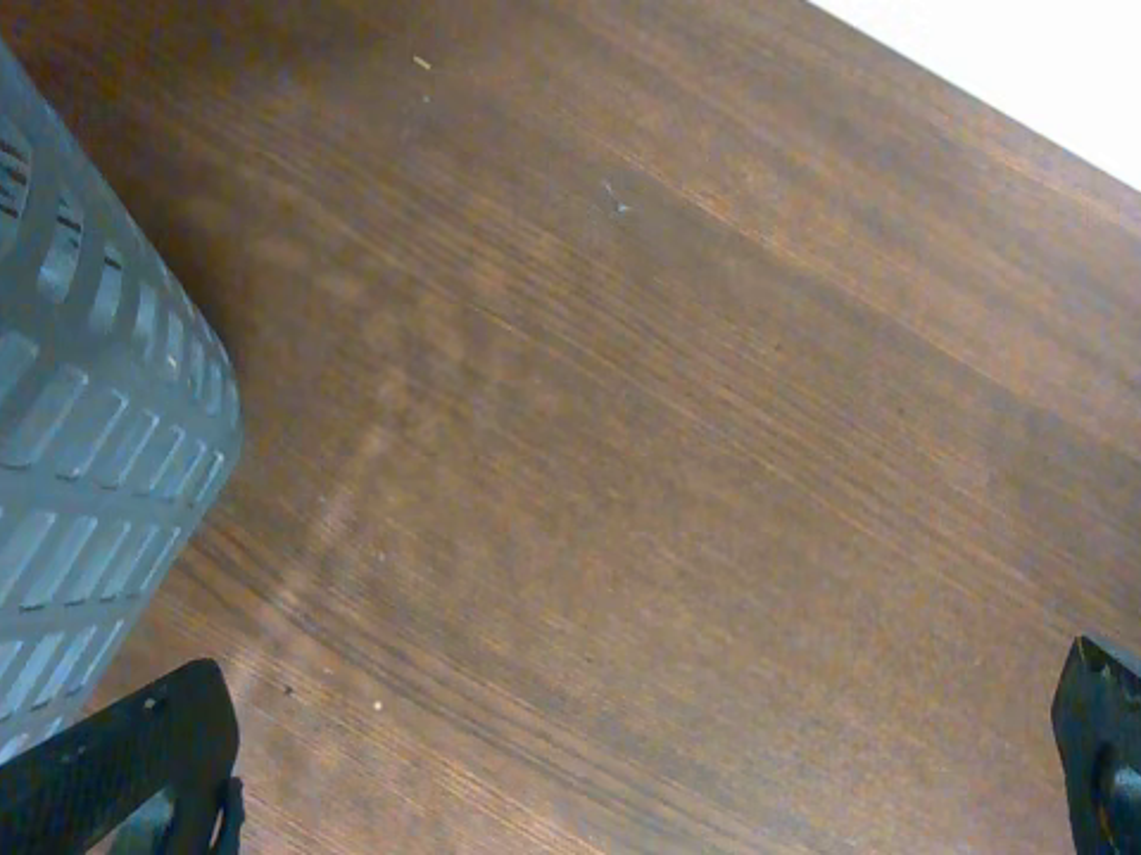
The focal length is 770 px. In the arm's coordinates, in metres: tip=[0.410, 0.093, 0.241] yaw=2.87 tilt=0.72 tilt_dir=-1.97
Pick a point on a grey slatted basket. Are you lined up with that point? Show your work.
Grey slatted basket: pixel (51, 395)
Going straight down, the gripper lands at: (556, 647)
Gap right in the picture ≈ -0.125 m
Gap up in the picture ≈ 0.060 m
Picture right, in the arm's axes = (cos(yaw), sin(yaw)) = (cos(2.87), sin(2.87)) = (-0.963, 0.268)
Picture up, in the arm's axes = (-sin(yaw), cos(yaw)) = (-0.268, -0.963)
Move = gap right × picture right + gap up × picture up = -0.125 × (-0.963, 0.268) + 0.060 × (-0.268, -0.963) = (0.104, -0.091) m
New position = tip + move = (0.410, 0.093) + (0.104, -0.091) = (0.514, 0.002) m
Length of the move = √(0.104² + (-0.091)²) = 0.138 m
Lined up (within 0.02 m)? 0.138 ≥ 0.02, so no
